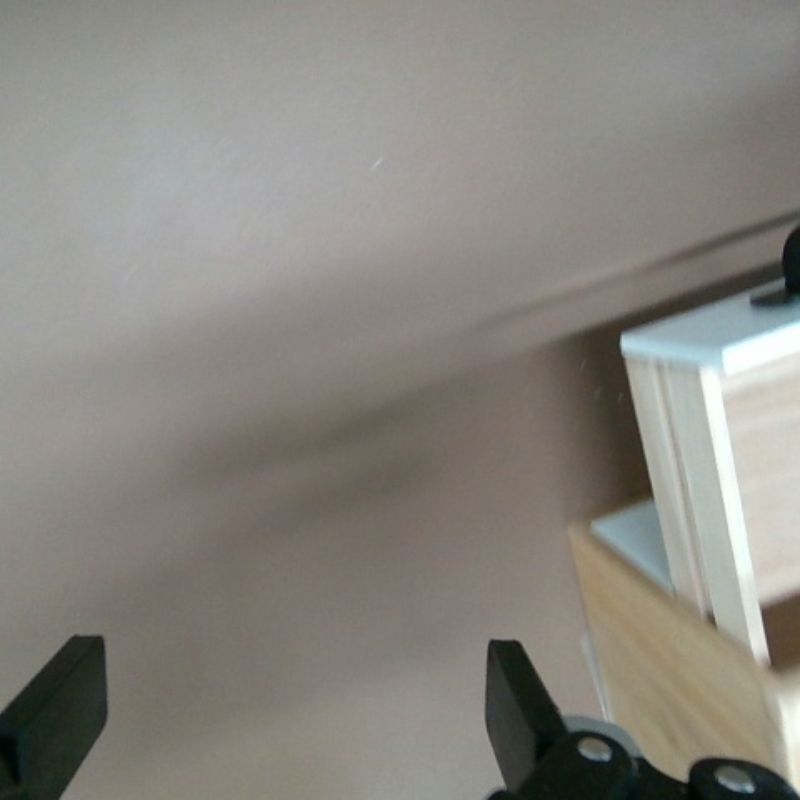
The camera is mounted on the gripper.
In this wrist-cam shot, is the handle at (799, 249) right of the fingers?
yes
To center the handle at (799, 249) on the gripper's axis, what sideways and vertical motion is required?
right 275 mm and up 135 mm
